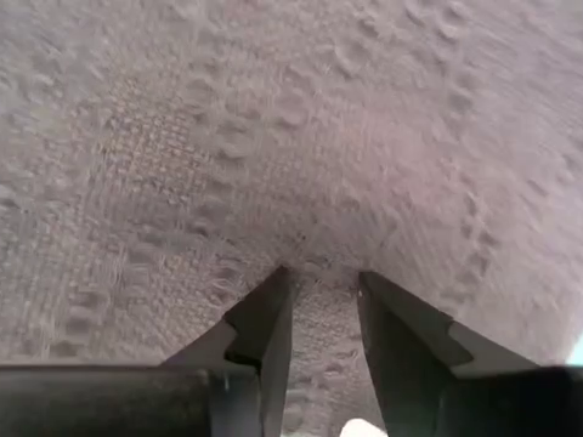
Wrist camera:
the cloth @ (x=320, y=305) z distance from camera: 11.1 centimeters
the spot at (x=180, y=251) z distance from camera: 10.2 centimeters
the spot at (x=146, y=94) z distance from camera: 9.5 centimeters
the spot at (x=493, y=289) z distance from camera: 11.7 centimeters
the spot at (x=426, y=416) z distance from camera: 6.5 centimeters
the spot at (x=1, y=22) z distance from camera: 8.7 centimeters
